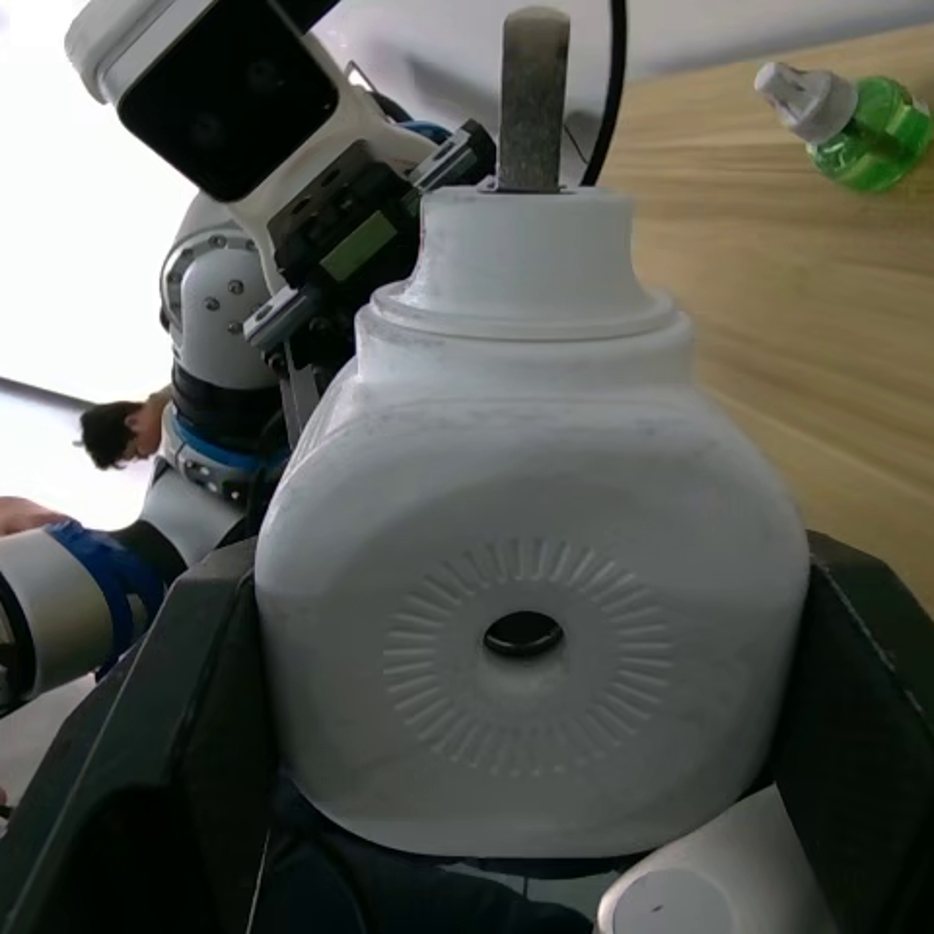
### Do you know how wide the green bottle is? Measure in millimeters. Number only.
43

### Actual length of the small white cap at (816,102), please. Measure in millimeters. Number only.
44

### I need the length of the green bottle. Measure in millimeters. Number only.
63

